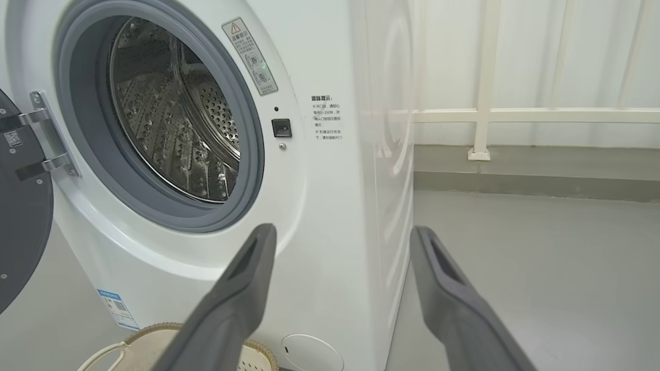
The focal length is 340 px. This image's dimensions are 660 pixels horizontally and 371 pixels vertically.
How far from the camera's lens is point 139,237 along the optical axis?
57.1cm

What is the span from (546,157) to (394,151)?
850 mm

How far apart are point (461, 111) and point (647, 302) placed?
2.247ft

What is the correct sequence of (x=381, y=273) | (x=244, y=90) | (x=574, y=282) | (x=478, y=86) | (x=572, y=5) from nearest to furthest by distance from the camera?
(x=244, y=90) → (x=381, y=273) → (x=574, y=282) → (x=572, y=5) → (x=478, y=86)

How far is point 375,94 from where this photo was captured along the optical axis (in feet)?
1.242

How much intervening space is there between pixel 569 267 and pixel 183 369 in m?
0.907

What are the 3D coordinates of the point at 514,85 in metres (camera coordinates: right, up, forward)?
(0.578, 0.315, 1.060)

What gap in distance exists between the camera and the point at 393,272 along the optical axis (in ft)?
1.936

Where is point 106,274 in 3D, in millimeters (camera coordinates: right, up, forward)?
(-418, -166, 638)

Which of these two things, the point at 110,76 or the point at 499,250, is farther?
the point at 499,250

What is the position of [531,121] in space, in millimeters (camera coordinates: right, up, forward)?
(634, 202, 1070)

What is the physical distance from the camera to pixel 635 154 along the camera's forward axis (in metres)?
1.041

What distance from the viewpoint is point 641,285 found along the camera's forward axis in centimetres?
68.2

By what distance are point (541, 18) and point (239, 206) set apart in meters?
1.010

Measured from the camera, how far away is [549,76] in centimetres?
101.3

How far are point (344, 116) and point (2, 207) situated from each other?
49.2 centimetres

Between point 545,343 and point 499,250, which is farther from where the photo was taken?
point 499,250

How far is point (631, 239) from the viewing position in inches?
31.93

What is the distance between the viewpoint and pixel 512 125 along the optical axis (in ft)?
3.823

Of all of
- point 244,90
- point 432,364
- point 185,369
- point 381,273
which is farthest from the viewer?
point 432,364

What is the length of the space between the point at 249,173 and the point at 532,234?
30.66 inches

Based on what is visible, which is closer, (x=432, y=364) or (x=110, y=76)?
(x=110, y=76)

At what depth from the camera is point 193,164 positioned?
622mm
